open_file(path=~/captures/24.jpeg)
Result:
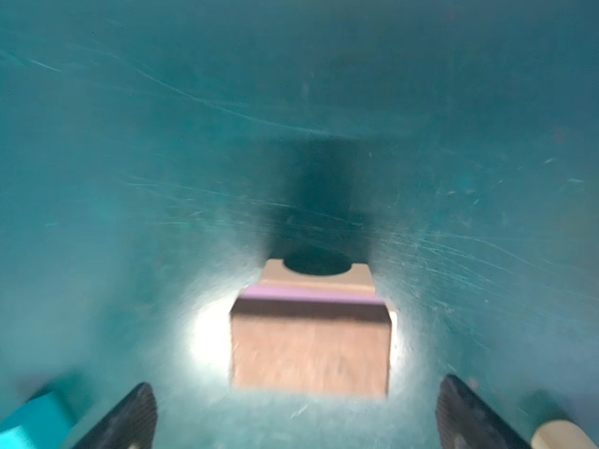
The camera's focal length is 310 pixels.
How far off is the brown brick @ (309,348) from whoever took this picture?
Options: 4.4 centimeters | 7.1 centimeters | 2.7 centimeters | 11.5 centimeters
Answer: 11.5 centimeters
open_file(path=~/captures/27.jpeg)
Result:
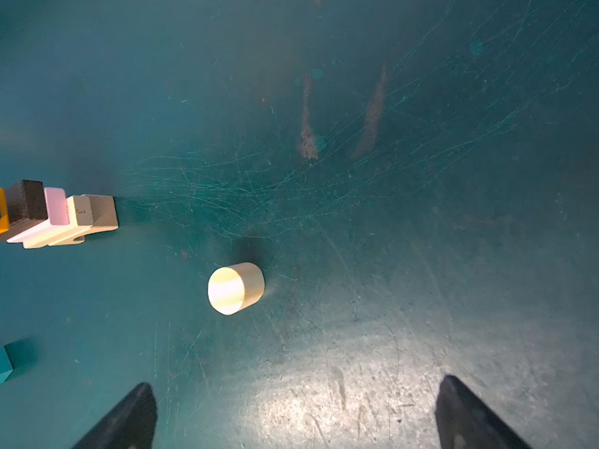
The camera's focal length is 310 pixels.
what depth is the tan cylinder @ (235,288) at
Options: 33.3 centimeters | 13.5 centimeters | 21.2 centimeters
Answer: 21.2 centimeters
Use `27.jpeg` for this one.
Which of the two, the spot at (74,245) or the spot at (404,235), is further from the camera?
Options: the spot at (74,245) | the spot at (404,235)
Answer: the spot at (74,245)
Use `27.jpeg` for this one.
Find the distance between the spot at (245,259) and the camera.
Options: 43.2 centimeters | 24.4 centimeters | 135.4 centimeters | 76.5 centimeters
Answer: 24.4 centimeters
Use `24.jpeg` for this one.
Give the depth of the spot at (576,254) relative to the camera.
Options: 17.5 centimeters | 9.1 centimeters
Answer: 17.5 centimeters
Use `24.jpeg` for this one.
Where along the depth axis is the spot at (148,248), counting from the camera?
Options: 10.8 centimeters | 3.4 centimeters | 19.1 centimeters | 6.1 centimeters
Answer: 19.1 centimeters
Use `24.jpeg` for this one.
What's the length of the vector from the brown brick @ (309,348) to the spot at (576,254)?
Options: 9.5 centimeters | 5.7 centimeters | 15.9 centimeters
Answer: 15.9 centimeters
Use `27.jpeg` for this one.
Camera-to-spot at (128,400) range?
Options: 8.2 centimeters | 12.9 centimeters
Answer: 8.2 centimeters
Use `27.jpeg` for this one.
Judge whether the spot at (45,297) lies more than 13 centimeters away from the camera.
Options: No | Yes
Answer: Yes
